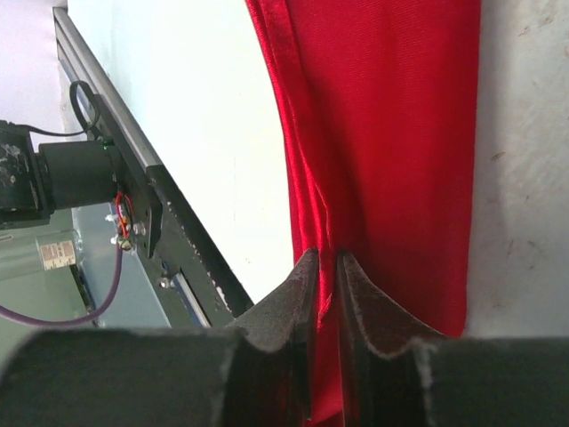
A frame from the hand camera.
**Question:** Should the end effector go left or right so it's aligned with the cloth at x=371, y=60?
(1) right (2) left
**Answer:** (1)

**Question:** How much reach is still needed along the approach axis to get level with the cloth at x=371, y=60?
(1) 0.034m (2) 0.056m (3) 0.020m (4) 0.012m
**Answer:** (1)

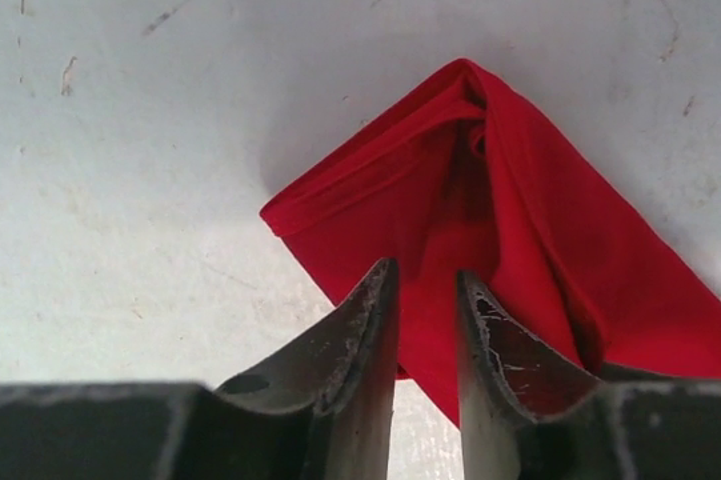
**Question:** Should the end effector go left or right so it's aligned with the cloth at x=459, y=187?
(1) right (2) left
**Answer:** (1)

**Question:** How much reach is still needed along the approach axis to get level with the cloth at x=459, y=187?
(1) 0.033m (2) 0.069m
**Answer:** (1)

